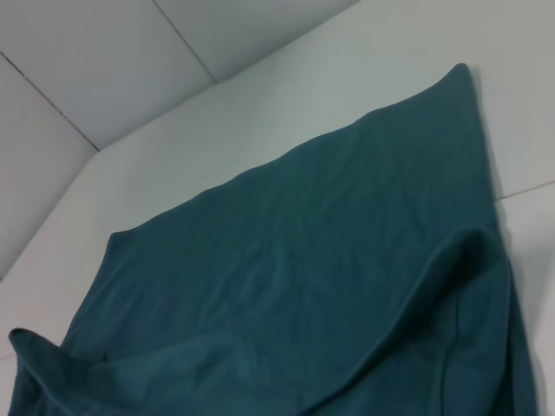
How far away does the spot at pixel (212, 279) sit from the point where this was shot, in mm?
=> Around 536 millimeters.
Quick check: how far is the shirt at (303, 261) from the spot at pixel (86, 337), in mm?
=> About 298 millimeters, straight-line.
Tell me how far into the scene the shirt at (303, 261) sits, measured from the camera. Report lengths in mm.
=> The shirt at (303, 261) sits about 467 millimeters away.
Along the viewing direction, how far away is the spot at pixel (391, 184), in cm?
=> Its depth is about 47.3 centimeters.
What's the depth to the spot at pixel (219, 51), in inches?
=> I'd estimate 39.8 inches.
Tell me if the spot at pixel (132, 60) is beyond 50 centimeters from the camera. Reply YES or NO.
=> YES
